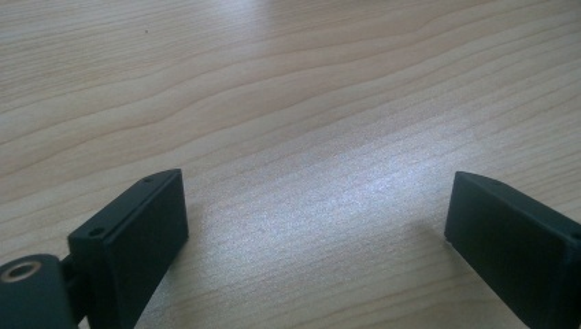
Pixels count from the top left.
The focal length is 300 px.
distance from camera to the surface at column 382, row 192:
110 mm
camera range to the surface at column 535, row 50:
147 mm
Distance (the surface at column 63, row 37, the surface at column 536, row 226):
196 mm
